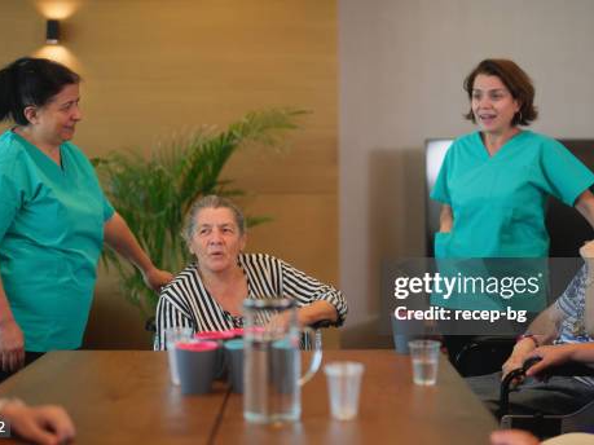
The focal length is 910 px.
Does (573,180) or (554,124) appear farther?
(554,124)

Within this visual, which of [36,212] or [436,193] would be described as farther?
[436,193]

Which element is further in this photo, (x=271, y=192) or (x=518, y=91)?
(x=271, y=192)

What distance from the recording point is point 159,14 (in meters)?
4.56

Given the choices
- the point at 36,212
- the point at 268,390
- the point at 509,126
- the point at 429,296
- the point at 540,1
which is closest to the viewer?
the point at 268,390

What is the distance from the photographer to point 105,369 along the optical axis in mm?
2183

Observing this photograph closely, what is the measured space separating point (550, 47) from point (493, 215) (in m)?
2.04

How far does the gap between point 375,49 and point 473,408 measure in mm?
3279

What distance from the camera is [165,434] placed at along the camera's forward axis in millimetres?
1626

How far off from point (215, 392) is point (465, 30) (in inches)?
133

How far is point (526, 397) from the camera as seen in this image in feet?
9.12

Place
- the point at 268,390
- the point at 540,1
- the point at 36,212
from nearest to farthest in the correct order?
1. the point at 268,390
2. the point at 36,212
3. the point at 540,1

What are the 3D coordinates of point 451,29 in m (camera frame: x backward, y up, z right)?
(-4.83, 1.03, 0.82)

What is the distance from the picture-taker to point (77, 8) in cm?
452

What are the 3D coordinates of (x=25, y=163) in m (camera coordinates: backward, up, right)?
(-2.67, 0.17, -0.80)

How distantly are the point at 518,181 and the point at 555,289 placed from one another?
1.84 feet

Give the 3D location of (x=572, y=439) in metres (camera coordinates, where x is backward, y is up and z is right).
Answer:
(-2.13, -0.51, 0.65)

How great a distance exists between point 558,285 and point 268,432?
215 cm

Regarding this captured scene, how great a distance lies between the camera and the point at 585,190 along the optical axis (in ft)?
10.1

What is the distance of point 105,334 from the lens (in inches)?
183

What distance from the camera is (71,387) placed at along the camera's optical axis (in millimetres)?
1985

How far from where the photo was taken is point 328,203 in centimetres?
465

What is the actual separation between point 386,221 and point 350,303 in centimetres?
48
